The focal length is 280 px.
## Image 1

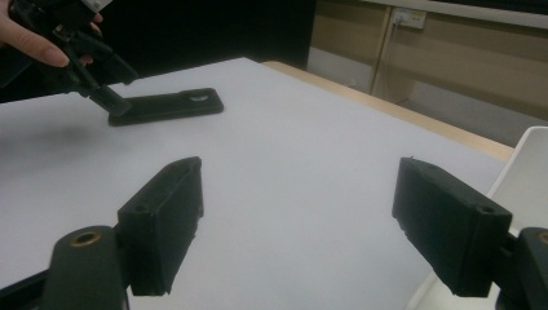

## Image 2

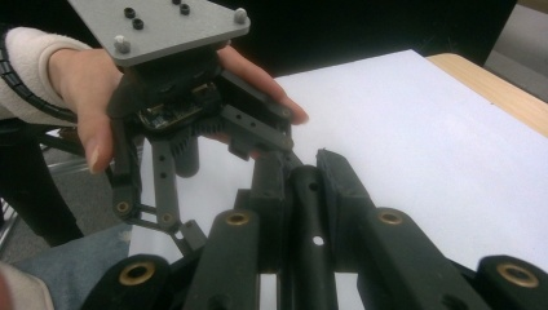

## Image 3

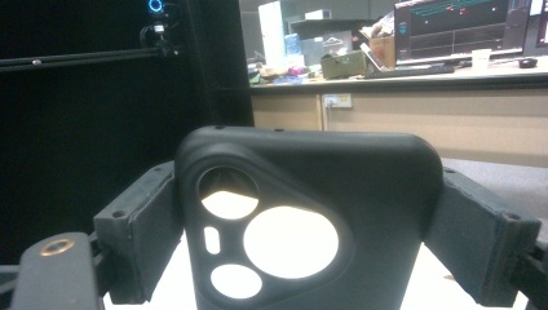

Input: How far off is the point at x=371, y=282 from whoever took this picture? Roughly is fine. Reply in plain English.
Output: I'd estimate 86 mm.
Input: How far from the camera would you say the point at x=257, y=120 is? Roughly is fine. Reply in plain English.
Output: 2108 mm.
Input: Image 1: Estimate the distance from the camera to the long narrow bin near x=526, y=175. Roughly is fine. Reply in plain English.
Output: Around 235 mm.
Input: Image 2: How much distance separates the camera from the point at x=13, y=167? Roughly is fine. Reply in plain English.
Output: It's roughly 361 mm from the lens.
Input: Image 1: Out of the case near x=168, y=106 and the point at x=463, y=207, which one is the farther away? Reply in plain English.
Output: The farther one is the case near x=168, y=106.
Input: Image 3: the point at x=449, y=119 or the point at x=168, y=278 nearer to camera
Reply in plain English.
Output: The point at x=168, y=278 is nearer.
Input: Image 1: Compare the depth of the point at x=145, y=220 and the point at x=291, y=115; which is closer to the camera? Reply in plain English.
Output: Going with the point at x=145, y=220.
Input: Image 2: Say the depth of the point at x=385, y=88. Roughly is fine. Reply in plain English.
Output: Estimated at 448 mm.
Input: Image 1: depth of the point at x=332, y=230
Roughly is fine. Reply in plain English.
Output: About 256 mm from the camera.
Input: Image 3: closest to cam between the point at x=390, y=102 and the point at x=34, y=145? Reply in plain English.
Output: The point at x=34, y=145 is nearer the lens.
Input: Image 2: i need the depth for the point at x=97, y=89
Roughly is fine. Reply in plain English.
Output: The point at x=97, y=89 sits about 171 mm away.
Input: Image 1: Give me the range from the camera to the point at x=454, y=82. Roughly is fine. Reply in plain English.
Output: About 1490 mm from the camera.
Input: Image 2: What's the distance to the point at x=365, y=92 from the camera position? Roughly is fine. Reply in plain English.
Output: Depth: 446 mm.
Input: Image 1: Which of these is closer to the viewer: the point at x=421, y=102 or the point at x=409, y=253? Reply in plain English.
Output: Should be the point at x=409, y=253.
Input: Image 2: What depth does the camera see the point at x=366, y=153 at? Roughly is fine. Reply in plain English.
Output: I'd say 351 mm.
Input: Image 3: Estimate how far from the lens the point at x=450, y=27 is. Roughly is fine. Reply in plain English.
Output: Roughly 1533 mm from the viewpoint.
